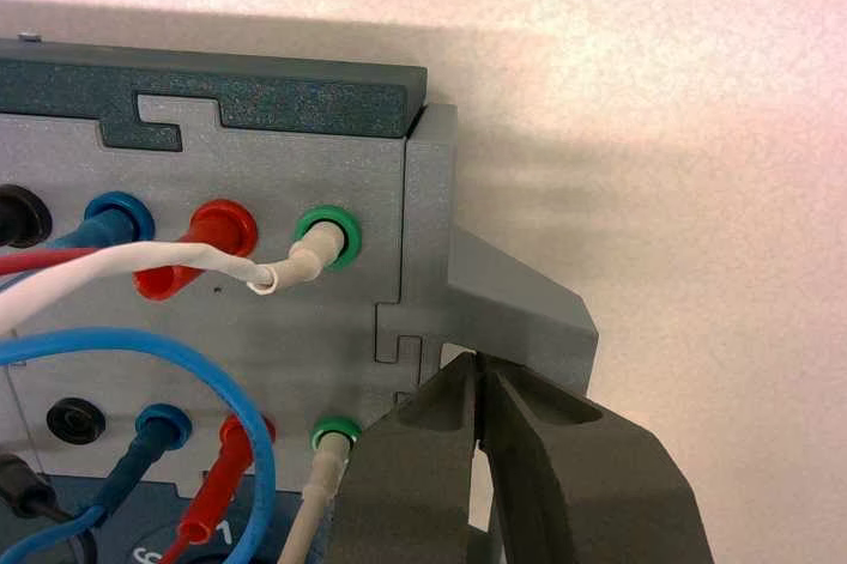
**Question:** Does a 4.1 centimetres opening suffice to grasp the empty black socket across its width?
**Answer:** Yes

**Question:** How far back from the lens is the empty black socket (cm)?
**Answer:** ~14.1 centimetres

